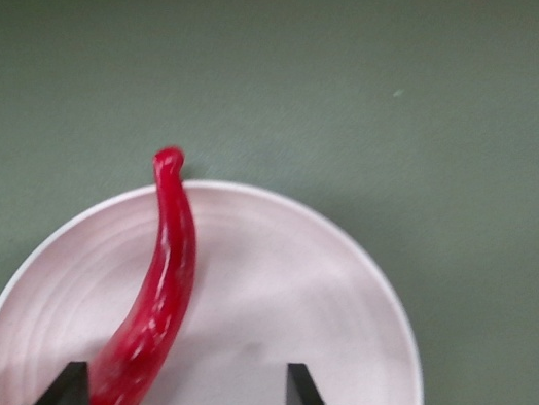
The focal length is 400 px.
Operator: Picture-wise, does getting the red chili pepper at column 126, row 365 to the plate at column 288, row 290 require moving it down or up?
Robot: up
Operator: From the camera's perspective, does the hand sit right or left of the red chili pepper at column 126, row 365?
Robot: right
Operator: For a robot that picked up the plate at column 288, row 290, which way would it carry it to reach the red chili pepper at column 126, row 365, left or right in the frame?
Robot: left
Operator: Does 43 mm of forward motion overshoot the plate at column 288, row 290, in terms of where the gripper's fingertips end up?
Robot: yes
